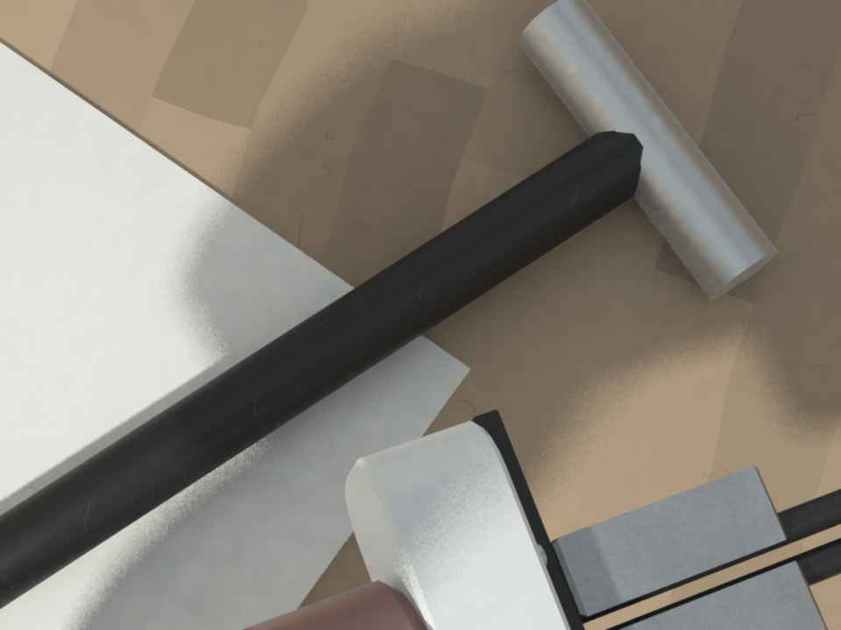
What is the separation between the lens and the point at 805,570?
31.9 cm

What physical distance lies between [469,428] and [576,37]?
22.3cm

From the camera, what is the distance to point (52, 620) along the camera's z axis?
471mm

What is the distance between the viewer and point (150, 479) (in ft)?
1.504

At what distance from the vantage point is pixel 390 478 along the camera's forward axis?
29.9 centimetres

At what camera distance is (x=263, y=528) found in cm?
47.9

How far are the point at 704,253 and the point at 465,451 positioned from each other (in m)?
0.201

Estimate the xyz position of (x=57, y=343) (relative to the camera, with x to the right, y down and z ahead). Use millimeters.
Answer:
(-121, 9, 493)

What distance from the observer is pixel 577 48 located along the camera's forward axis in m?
0.493

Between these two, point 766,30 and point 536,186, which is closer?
point 536,186

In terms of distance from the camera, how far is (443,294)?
1.558 ft

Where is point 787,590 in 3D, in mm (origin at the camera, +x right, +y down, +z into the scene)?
(78, 58, 314)

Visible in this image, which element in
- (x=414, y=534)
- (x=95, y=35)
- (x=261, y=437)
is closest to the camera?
(x=414, y=534)

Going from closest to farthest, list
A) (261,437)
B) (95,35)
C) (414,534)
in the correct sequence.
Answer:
(414,534)
(261,437)
(95,35)

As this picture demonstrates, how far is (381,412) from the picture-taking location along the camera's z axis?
0.489 meters

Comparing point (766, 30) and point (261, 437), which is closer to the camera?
point (261, 437)

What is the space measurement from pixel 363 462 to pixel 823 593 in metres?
0.230

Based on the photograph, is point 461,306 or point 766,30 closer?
point 461,306

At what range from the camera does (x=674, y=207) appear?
48.2 centimetres

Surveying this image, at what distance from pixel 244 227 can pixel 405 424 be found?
3.42 inches

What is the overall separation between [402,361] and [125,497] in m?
0.101

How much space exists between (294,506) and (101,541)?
62 millimetres

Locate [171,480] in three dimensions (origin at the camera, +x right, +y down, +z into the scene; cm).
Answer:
(-7.7, 5.2, 46.1)
